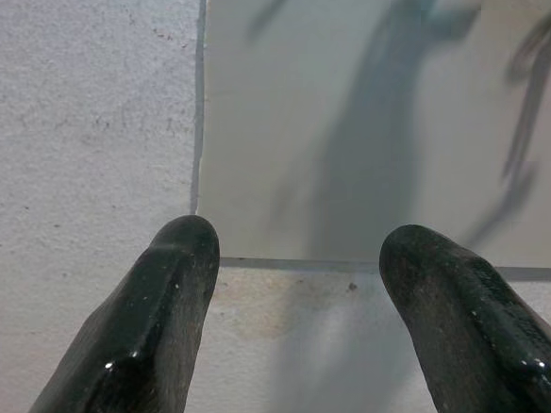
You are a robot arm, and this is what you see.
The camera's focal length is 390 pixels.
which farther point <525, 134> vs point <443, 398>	Point <525, 134>
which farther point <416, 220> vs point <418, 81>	Point <416, 220>
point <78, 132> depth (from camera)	18.8 centimetres
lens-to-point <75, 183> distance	19.7 centimetres
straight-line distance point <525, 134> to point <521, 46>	4.7 centimetres
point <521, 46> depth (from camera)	19.3 centimetres
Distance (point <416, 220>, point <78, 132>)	19.0 centimetres
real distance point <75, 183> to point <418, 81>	18.4 centimetres
